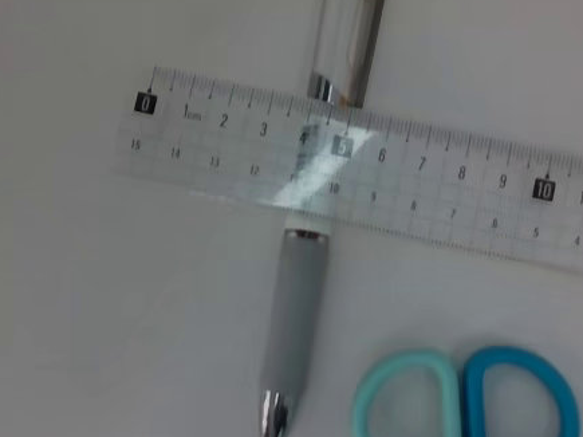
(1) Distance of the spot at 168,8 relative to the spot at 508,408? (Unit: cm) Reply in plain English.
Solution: 13.5 cm
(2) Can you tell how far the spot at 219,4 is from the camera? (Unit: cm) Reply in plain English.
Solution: Roughly 21.7 cm from the viewpoint.
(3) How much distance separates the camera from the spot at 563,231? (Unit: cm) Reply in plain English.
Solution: The depth is 20.1 cm.
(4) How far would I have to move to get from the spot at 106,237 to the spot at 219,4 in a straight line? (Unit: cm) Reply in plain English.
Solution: Close to 6.9 cm.
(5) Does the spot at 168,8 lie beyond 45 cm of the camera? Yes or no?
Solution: No
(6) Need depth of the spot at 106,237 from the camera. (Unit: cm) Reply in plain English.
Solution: That's 21.1 cm.
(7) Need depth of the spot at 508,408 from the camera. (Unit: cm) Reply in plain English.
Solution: I'd say 19.8 cm.
